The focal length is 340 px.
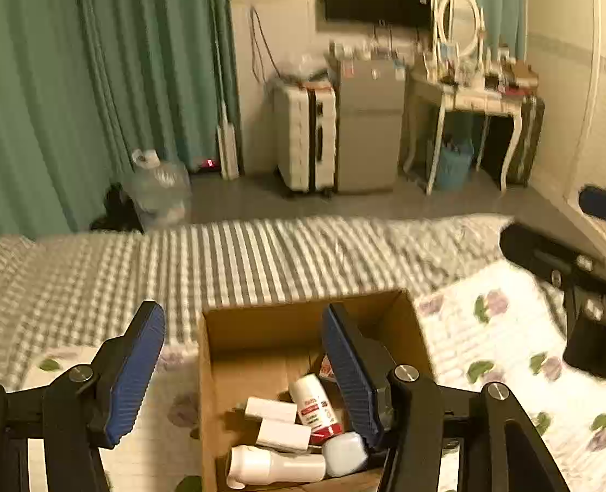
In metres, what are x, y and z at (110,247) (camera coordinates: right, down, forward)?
(-0.319, 0.007, 0.492)

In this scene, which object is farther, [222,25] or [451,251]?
[222,25]

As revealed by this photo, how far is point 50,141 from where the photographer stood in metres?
1.161

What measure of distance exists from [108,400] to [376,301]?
32.2cm

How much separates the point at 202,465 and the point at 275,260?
319mm

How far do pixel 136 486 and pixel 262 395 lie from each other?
179mm

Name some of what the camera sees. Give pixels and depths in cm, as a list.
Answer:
- open cardboard box (409, 325): 33.2 cm
- pale blue case (344, 453): 30.3 cm
- small fridge (368, 124): 175.7 cm
- floral quilt (510, 341): 41.5 cm
- checked bedspread (37, 276): 42.1 cm
- white bottle (276, 464): 27.4 cm

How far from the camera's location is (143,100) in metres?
1.803

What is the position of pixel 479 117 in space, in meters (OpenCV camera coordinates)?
(1.361, -0.911, 2.124)

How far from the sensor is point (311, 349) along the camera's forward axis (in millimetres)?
396

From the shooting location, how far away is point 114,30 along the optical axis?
1474 mm

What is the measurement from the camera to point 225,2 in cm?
153.6

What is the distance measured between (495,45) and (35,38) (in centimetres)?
282.5

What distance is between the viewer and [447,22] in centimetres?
169.5

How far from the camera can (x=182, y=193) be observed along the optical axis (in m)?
1.600

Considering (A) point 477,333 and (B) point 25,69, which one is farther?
(B) point 25,69

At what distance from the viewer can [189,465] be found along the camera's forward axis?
28.7 cm

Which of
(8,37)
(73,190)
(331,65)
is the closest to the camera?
(8,37)
